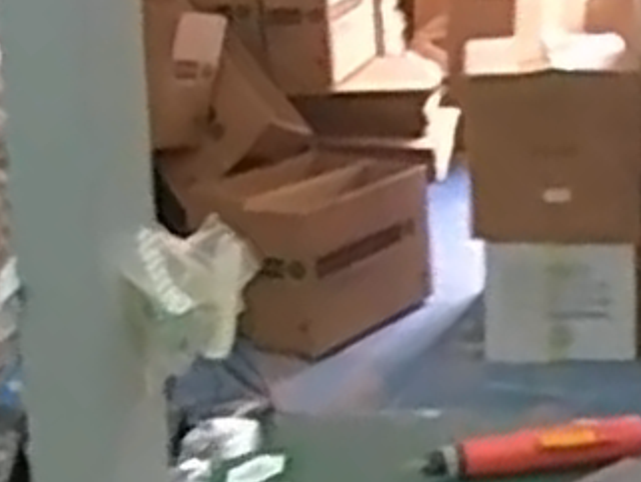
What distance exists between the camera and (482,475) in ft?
4.264

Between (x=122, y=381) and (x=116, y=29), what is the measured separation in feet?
0.560

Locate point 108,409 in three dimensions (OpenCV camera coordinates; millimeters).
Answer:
(-101, 80, 686)

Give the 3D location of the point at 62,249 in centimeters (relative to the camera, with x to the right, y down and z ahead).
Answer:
(-11.8, 0.3, 64.8)

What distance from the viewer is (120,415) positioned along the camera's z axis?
27.22 inches

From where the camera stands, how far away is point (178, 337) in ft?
2.230

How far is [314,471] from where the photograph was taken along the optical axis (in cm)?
124.2

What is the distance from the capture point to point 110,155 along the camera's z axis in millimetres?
650

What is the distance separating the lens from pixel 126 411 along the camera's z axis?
69.2 cm

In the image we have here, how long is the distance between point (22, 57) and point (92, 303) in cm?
12.1

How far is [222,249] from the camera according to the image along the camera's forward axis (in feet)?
2.235

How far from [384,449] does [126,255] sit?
2.115 feet

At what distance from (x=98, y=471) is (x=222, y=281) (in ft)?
0.365

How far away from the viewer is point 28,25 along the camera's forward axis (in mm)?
609

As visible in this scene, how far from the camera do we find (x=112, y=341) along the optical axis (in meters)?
0.675

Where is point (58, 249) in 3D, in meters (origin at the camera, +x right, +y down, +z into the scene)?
(-0.119, 0.003, 0.648)
